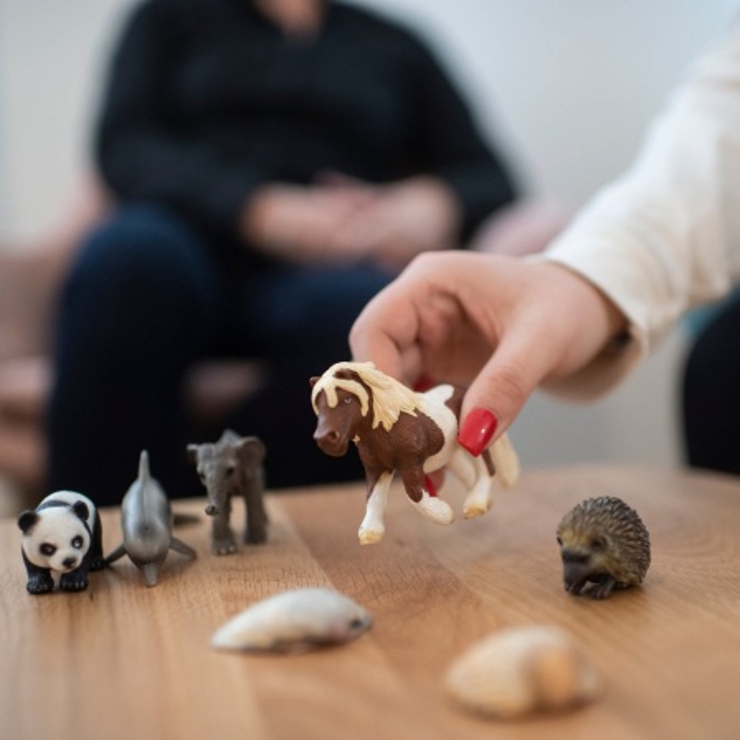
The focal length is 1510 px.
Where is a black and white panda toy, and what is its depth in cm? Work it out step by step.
Location: (61, 542)
Opposite edges: (52, 590), (71, 491)
Apparent size = √((71 - 52)² + (590 - 491)²) = 101 px
Real size ≈ 4.2 cm
Depth = focal length · real size / apparent size = 1510 · 4.2 / 101 = 62.8 cm
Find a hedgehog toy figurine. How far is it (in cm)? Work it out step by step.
Location: (603, 547)
Opposite edges: (598, 597), (608, 496)
Apparent size = √((608 - 598)² + (597 - 496)²) = 101 px
Real size ≈ 4.0 cm
Depth = focal length · real size / apparent size = 1510 · 4.0 / 101 = 59.8 cm
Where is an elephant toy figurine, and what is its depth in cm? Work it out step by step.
Location: (232, 481)
Opposite edges: (227, 430), (235, 550)
Apparent size = √((235 - 227)² + (550 - 430)²) = 120 px
Real size ≈ 5.5 cm
Depth = focal length · real size / apparent size = 1510 · 5.5 / 120 = 69.2 cm
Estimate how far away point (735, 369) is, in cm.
90.9
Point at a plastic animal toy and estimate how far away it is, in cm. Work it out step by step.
Location: (403, 441)
Opposite edges: (311, 384), (491, 494)
Apparent size = √((491 - 311)² + (494 - 384)²) = 211 px
Real size ≈ 8.7 cm
Depth = focal length · real size / apparent size = 1510 · 8.7 / 211 = 62.3 cm
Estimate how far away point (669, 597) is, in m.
0.604
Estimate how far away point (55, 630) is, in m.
0.586
